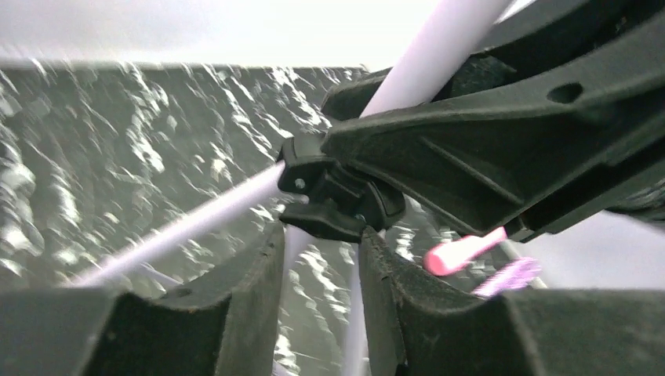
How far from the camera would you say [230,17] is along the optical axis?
0.563 meters

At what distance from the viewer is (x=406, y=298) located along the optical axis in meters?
0.071

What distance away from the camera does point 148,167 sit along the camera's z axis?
42.3cm

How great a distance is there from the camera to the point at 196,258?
1.252 ft

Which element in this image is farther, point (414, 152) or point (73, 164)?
point (73, 164)

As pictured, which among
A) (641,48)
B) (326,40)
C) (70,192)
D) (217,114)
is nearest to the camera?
(641,48)

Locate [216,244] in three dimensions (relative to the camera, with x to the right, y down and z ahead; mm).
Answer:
(-131, 63, 401)

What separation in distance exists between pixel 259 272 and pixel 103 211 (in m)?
0.357

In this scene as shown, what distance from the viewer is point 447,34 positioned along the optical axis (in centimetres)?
10.5

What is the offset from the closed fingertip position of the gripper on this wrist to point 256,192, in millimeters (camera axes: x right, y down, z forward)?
(-30, -17, 9)

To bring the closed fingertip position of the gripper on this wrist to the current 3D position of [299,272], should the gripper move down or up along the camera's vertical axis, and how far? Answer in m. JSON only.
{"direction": "down", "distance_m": 0.084}

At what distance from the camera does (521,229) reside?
13.9 centimetres

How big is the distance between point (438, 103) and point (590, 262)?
2.156 feet

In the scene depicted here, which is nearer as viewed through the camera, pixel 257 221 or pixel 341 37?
pixel 257 221

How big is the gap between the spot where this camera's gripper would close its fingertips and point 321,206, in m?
0.015

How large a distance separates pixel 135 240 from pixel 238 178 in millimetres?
153

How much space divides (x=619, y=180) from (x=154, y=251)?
21.7cm

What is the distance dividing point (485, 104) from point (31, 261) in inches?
15.64

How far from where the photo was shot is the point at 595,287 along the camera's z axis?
593mm

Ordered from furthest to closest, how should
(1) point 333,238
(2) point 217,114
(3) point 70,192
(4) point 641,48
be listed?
(2) point 217,114
(3) point 70,192
(1) point 333,238
(4) point 641,48

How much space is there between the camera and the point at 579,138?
0.112 metres

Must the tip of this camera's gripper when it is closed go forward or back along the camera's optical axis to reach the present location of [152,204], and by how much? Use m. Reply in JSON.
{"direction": "forward", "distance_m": 0.248}

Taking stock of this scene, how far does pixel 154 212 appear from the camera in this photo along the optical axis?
0.392m

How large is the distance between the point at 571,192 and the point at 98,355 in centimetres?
15.2

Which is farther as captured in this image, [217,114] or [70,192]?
[217,114]

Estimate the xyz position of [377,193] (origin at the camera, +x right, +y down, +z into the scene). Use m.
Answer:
(0.021, 0.001, 0.141)

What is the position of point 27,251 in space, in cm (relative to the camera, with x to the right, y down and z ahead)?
(-28.2, 5.7, 31.6)
